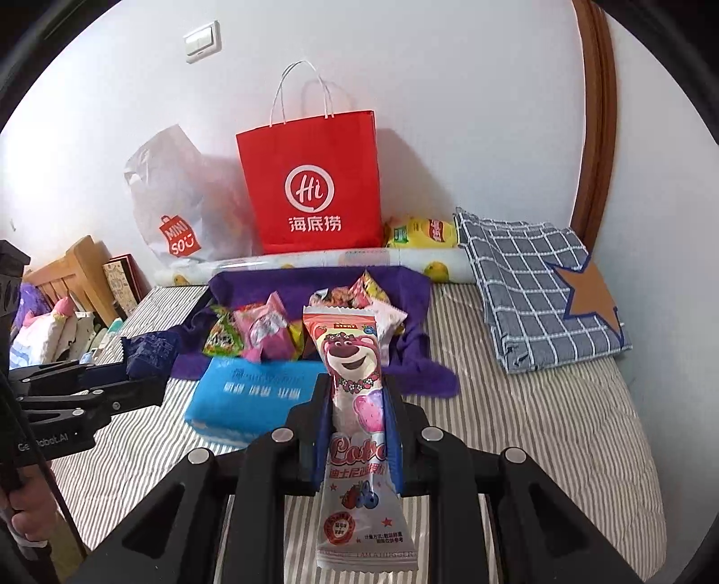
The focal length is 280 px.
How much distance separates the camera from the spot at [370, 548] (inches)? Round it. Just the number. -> 3
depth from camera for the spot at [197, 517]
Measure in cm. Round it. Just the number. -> 4
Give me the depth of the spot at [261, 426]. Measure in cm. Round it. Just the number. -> 21
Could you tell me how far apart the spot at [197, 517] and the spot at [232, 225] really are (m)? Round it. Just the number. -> 0.52
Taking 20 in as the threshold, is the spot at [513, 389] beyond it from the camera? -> No
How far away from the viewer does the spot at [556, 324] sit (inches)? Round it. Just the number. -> 12
